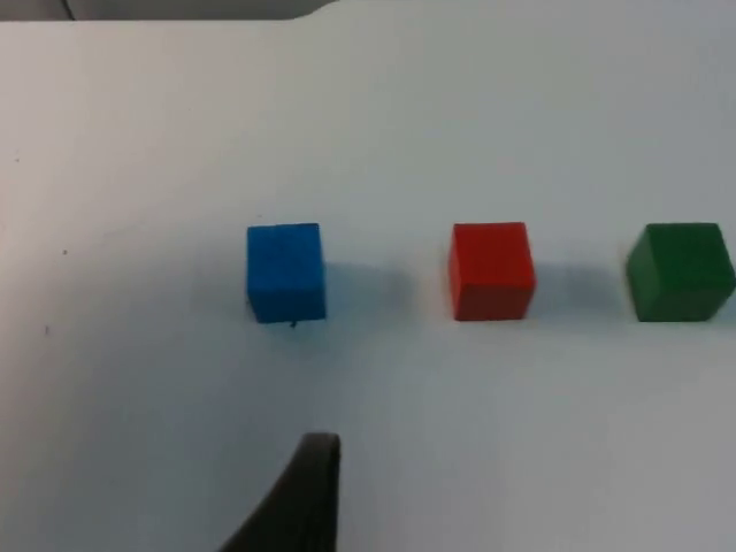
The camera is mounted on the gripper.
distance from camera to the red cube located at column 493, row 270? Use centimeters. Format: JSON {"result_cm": 45.0}
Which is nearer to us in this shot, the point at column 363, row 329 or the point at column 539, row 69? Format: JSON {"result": "point at column 363, row 329"}
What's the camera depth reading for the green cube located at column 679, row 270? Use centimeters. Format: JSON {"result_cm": 44.6}
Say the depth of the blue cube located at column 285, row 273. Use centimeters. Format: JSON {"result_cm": 45.2}
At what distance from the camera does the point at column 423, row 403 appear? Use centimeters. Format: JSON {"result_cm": 45.6}
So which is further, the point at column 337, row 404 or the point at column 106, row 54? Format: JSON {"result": "point at column 106, row 54"}
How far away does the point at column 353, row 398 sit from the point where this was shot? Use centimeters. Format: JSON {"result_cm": 46.0}
